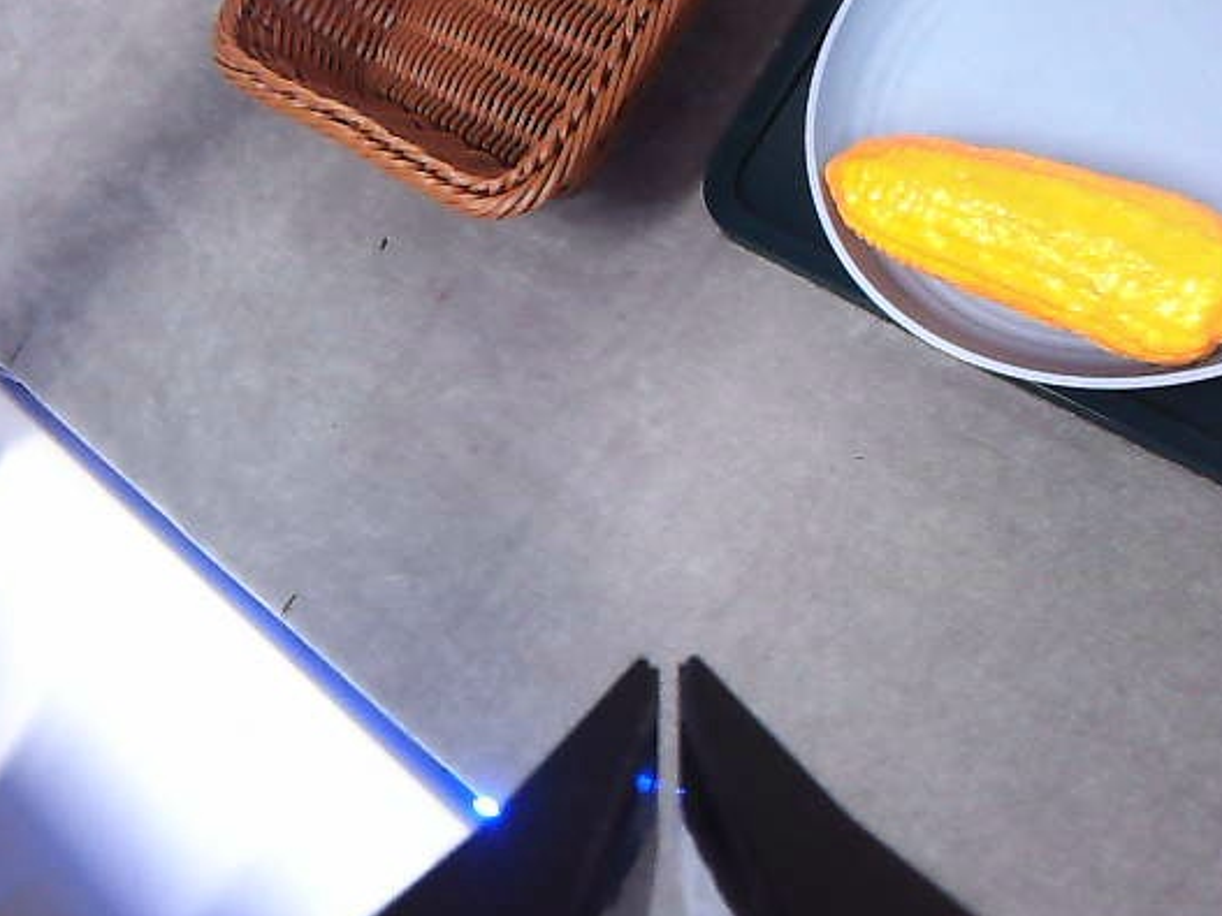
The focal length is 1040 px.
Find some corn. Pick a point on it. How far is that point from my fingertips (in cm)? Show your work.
Where the fingertips would meet: pixel (671, 688), depth ≈ 12.3 cm
Corn: pixel (1044, 244), depth ≈ 31.1 cm
Forward = object depth − fingertip depth = 31.1 − 12.3 = 18.8 cm
Right of the fingertips ≈ 11.2 cm
Down from the fingertips ≈ -8.7 cm
Distance = √(forward² + right² + down²) = √(18.8² + 11.2² + (-8.7)²) = 23.5 cm
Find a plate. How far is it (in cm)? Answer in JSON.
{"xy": [1109, 24], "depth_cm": 36.0}
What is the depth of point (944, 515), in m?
0.342
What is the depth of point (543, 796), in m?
0.088
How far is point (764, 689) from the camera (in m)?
0.348
